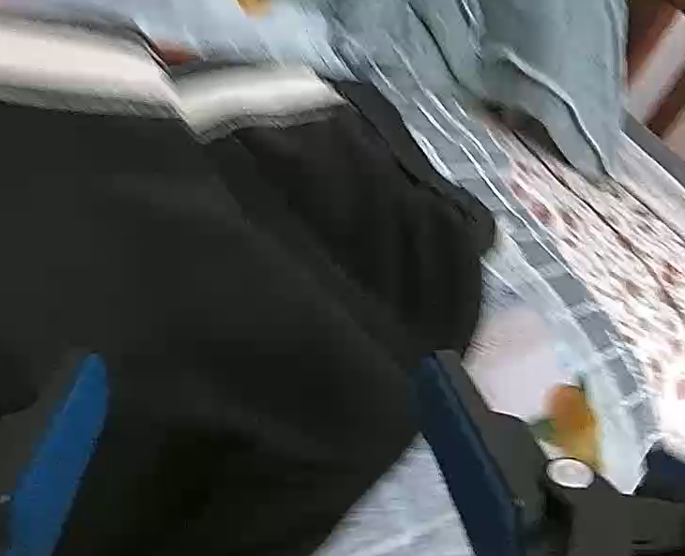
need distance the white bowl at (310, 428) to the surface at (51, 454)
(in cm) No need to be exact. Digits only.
No white bowl in this image
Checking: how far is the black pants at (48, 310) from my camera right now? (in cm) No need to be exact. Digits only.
17
